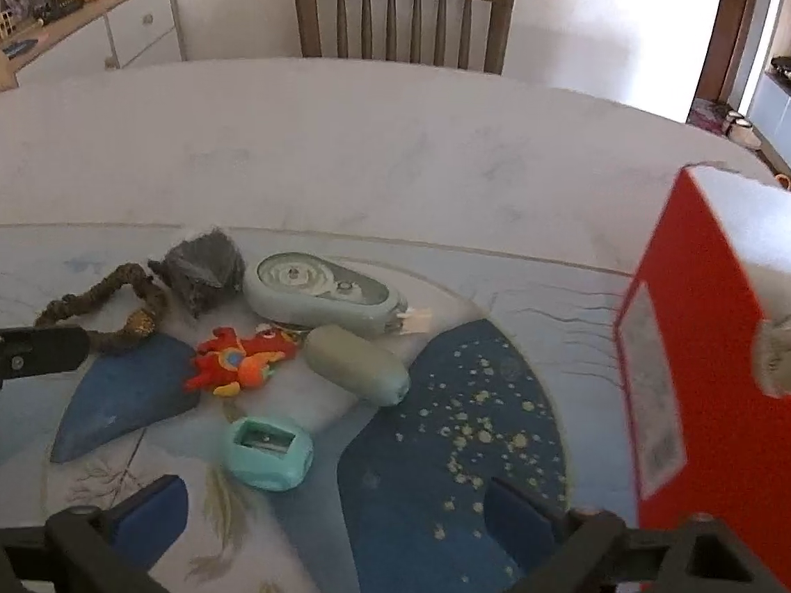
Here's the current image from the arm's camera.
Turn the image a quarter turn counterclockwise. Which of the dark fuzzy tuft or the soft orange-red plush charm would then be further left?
the dark fuzzy tuft
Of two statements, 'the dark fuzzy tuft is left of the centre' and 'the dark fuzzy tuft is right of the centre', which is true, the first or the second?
the first
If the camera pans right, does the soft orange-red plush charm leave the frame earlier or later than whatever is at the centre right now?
earlier
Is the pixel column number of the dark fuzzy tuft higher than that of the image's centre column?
no
